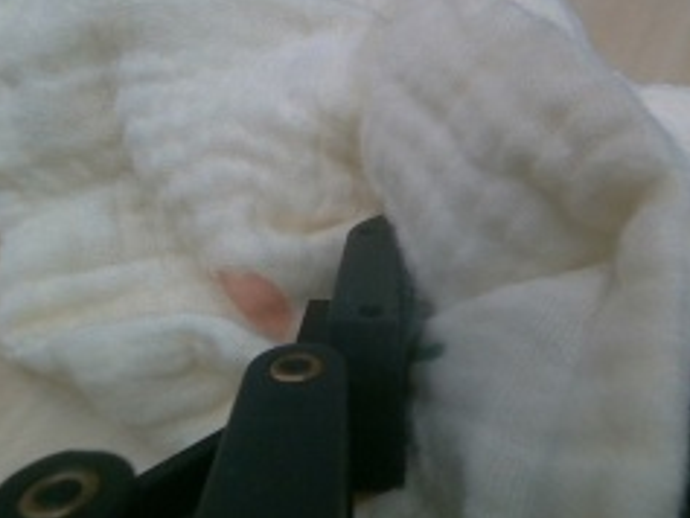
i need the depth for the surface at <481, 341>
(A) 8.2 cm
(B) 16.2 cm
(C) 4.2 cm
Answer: A
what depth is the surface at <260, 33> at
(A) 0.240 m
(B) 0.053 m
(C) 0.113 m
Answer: C
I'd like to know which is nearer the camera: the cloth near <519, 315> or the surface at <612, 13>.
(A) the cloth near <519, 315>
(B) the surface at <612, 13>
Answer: A
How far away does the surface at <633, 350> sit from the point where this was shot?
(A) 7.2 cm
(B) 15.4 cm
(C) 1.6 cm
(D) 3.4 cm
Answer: A
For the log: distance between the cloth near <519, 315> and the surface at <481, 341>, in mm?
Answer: 6 mm
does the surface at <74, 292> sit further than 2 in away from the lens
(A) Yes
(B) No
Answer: A
